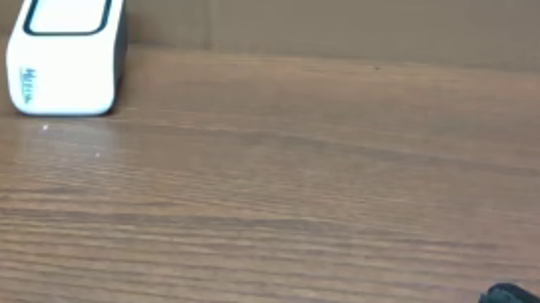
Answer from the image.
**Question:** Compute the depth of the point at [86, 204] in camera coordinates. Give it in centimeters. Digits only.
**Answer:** 42.2

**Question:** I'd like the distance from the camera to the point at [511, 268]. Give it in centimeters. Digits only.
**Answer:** 38.9

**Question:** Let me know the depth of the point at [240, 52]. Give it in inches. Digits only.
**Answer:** 25.0

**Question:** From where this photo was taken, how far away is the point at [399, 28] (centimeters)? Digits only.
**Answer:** 60.4

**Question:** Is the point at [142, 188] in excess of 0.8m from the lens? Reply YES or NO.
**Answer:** NO.

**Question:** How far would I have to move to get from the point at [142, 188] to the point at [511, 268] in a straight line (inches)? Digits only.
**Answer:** 8.9

